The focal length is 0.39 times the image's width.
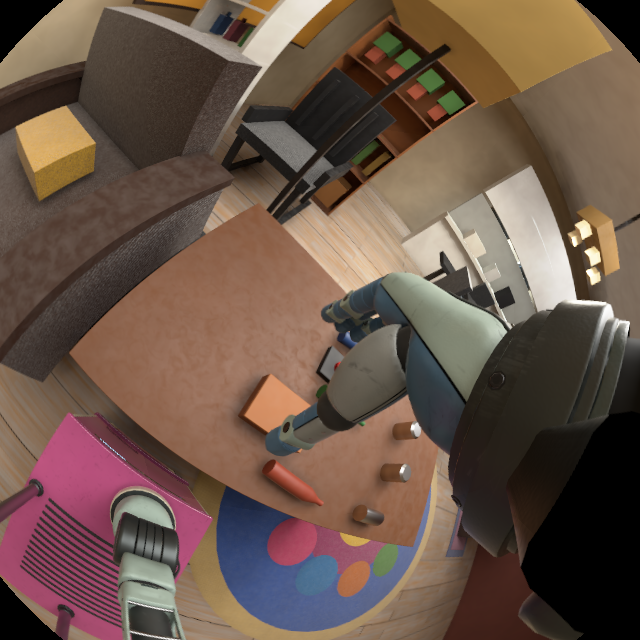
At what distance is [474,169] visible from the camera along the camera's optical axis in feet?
10.280

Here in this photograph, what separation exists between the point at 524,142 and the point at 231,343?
505.5 centimetres

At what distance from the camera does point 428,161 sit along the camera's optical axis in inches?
134.43

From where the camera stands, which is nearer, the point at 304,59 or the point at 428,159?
the point at 304,59

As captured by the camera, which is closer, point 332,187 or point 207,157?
point 207,157

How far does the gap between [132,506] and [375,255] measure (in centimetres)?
318.5

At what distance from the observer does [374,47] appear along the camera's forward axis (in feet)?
4.067

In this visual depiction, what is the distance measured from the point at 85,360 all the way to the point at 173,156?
0.833m

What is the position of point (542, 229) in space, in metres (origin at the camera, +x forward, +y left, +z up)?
(2.535, -3.437, 1.398)

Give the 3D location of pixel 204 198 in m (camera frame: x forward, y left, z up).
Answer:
(0.841, 0.467, 0.491)

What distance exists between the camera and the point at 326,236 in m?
2.479

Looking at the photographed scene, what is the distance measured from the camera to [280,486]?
518 mm

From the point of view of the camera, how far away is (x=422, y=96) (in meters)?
1.587

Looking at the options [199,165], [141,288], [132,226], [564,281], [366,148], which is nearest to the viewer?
[141,288]

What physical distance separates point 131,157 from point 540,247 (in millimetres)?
4871

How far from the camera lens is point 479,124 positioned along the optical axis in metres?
2.550

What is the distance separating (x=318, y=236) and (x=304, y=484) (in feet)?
7.347

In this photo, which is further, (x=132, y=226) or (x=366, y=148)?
(x=366, y=148)

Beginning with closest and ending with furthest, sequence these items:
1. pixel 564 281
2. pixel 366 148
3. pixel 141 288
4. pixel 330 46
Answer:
1. pixel 141 288
2. pixel 366 148
3. pixel 330 46
4. pixel 564 281

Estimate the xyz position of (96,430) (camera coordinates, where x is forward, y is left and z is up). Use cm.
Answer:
(48.5, 69.0, -34.1)

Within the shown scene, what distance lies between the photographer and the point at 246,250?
2.439 feet

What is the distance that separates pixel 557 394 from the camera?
0.076ft

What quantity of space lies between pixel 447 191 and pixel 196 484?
16.658 feet
